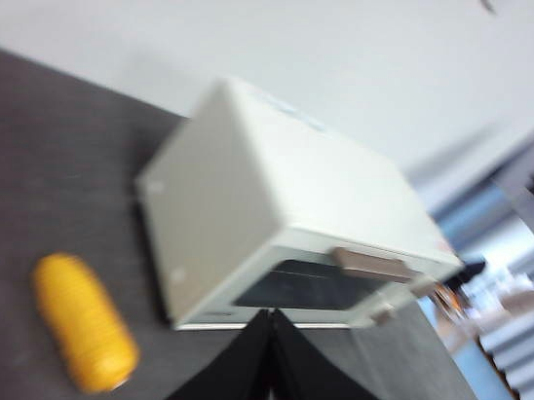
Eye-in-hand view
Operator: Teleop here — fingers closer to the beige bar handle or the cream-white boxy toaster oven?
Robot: The cream-white boxy toaster oven.
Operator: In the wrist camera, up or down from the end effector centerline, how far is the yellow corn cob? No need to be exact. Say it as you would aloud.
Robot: One hundred forty-two millimetres down.
